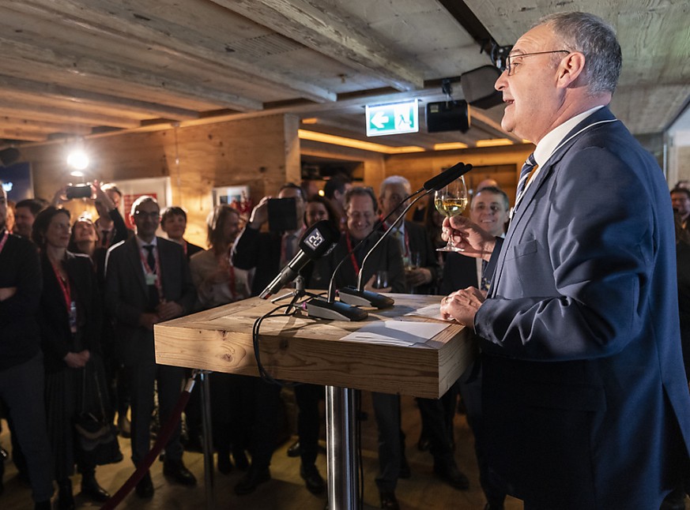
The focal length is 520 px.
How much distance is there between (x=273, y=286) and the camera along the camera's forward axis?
4.31 ft

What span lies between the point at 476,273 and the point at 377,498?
130 centimetres

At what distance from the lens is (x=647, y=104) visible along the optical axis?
5566mm

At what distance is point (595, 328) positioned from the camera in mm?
923

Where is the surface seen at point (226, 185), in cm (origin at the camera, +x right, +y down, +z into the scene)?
(-121, -71, 532)

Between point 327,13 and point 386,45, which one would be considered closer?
point 327,13

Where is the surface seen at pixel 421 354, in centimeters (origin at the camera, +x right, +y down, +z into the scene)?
(13, 17, 90)

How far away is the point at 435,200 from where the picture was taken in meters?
1.74

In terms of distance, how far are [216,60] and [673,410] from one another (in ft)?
10.3

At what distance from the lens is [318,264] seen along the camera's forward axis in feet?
9.56

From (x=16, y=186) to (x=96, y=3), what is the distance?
555cm

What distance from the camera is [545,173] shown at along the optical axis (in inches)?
42.5

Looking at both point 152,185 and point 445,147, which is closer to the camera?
point 152,185

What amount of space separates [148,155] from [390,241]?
3882 mm

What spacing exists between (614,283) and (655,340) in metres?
0.23

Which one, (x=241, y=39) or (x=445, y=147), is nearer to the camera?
(x=241, y=39)

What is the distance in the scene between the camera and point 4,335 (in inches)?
97.6

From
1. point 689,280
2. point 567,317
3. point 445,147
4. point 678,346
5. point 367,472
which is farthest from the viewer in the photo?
point 445,147

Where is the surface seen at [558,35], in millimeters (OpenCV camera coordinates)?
(462, -474, 1122)

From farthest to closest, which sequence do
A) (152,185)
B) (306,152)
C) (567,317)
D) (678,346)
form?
(306,152) → (152,185) → (678,346) → (567,317)

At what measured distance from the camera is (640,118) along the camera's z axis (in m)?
6.59

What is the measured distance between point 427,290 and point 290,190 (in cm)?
117

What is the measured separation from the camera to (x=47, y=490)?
8.30 ft
